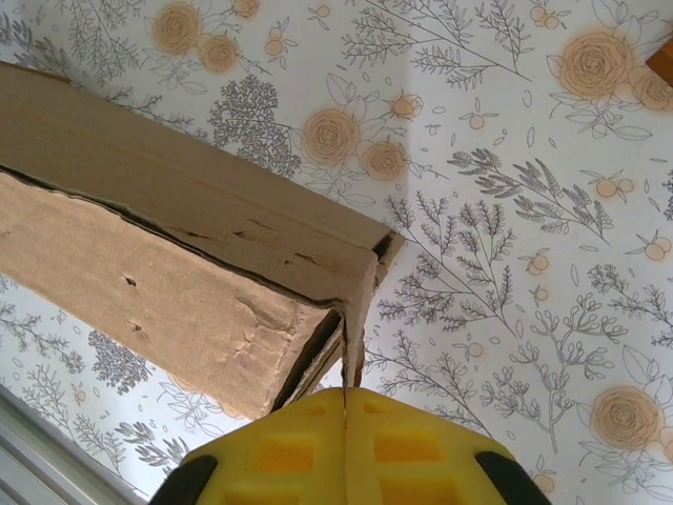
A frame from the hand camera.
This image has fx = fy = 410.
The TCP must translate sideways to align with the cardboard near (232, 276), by 30 millimeters left.
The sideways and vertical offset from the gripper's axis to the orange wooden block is 189 millimeters right and 72 millimeters up.
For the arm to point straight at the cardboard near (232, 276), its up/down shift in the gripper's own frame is 18 millimeters up.
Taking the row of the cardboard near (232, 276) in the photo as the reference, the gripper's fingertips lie below it.
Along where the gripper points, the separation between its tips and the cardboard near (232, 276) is 29 millimeters.
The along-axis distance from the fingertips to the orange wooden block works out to 195 millimeters.
